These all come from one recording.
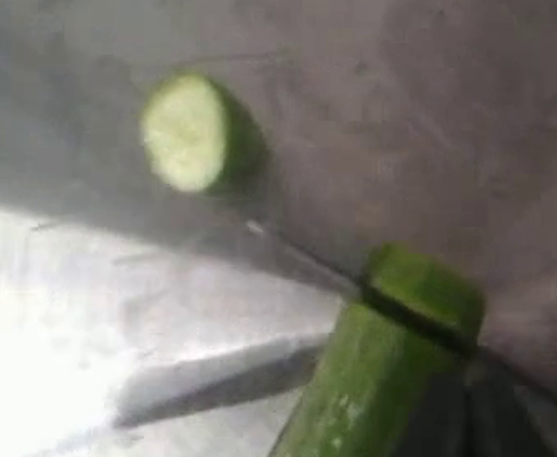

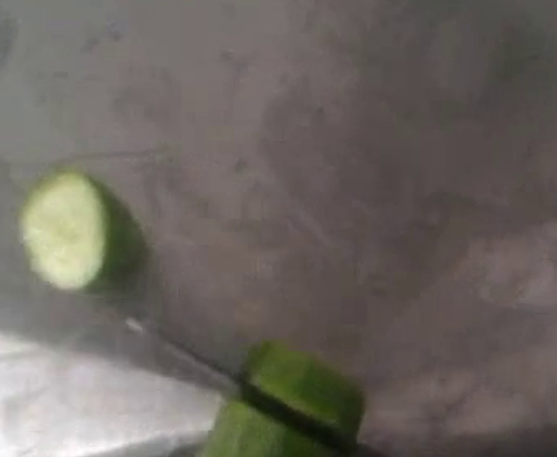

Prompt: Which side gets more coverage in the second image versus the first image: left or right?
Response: Right

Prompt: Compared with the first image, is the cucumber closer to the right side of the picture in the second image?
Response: No

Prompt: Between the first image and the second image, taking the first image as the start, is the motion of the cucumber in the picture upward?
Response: No

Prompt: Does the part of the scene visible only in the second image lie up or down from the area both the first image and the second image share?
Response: Up

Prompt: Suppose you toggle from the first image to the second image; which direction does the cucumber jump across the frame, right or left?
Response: Left

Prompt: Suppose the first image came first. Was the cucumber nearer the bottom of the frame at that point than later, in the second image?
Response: No

